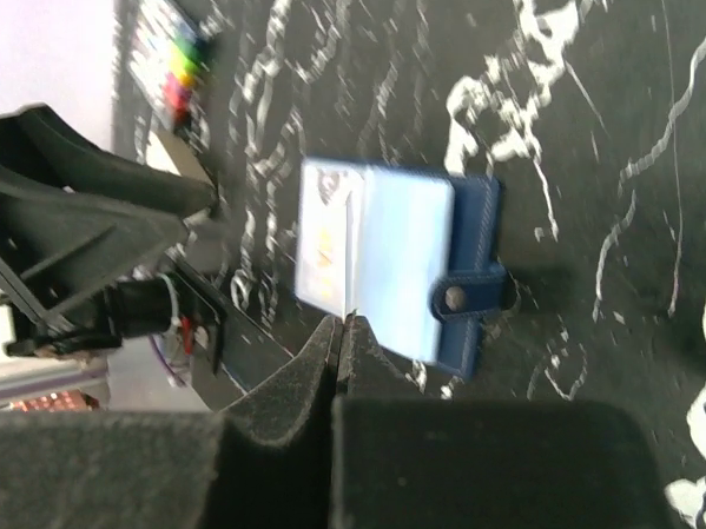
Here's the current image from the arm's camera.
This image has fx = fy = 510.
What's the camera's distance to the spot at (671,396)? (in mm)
About 190 mm
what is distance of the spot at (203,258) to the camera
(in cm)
About 50.1 cm
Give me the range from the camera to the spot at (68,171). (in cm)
About 31.2 cm
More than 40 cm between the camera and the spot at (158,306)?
Yes
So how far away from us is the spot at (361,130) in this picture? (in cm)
About 31.1 cm
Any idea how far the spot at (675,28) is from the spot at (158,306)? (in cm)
About 48.1 cm
